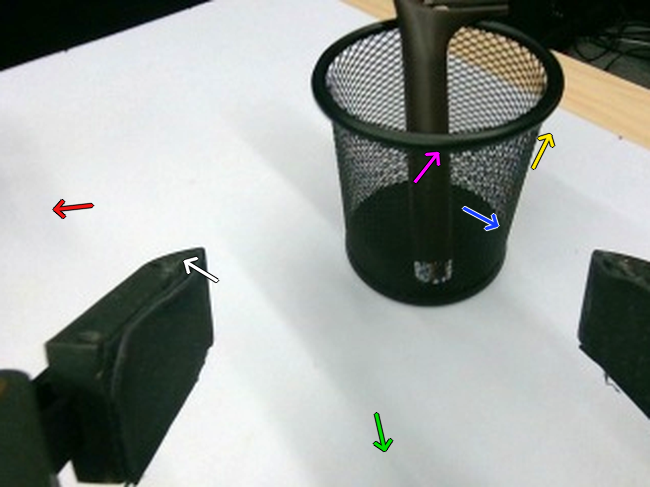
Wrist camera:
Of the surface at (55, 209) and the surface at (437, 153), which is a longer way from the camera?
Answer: The surface at (55, 209).
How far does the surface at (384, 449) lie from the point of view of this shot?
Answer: 17.0 cm, roughly.
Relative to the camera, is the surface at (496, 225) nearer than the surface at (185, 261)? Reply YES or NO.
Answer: NO
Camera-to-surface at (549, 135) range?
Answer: It's about 27.4 cm away.
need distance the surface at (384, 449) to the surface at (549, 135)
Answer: 22.0 cm or so.
